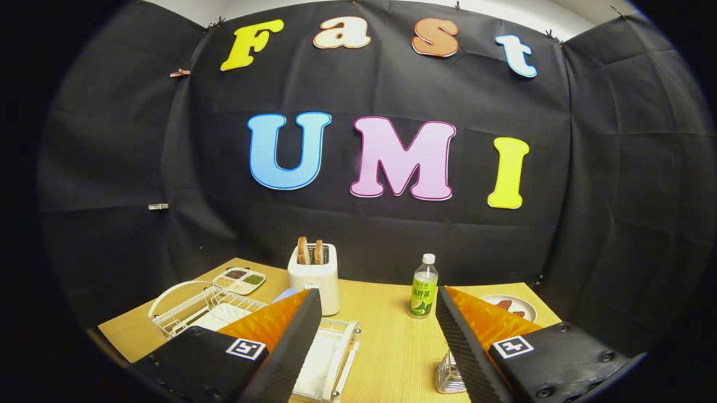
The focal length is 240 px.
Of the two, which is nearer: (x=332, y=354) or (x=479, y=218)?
(x=332, y=354)

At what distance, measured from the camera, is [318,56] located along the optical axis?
735 mm

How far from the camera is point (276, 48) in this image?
740mm

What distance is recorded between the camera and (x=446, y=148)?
2.468 ft

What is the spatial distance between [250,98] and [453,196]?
87.7 centimetres

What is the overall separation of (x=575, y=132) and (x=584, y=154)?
4.95 inches

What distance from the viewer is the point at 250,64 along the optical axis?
0.76 metres

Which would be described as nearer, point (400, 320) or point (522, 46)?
point (400, 320)

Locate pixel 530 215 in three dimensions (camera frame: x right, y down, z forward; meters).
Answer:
(0.682, 0.069, 0.765)

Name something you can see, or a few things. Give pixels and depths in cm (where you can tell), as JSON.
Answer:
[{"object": "wooden table", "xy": [388, 373]}, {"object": "clear bottle", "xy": [424, 286]}, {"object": "white toaster", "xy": [314, 276], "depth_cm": 52.7}, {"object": "small divided dish", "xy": [239, 279], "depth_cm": 68.0}, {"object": "small wire basket", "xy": [449, 373]}, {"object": "white tray", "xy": [333, 366]}]

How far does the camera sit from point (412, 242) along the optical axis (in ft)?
2.65

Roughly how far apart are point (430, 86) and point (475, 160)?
35.1 cm

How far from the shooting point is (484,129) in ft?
2.40

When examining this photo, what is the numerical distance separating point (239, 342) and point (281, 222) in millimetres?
809

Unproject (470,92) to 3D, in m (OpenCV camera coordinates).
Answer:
(0.404, -0.462, 0.717)

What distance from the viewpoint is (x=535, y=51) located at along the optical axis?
64.3 cm

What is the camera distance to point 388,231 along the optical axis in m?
0.81

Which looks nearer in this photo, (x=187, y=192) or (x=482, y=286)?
(x=482, y=286)
